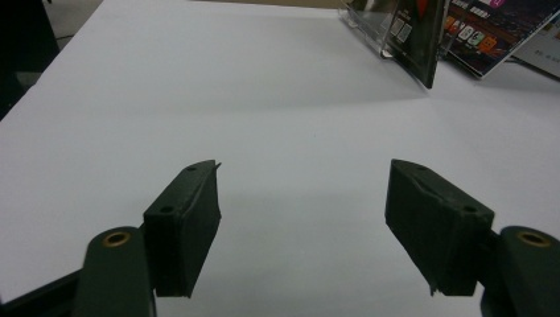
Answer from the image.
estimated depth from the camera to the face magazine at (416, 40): 27.3 cm
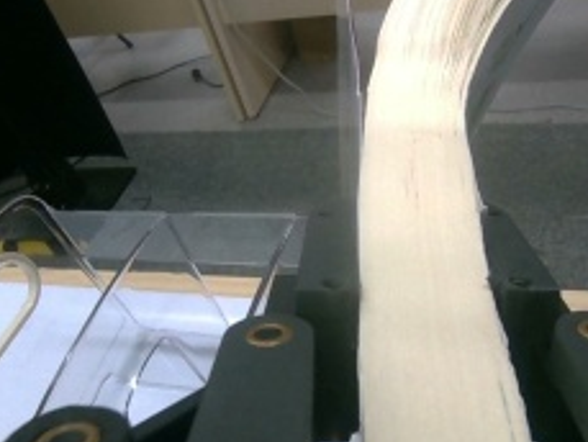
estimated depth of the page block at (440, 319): 7.5 cm
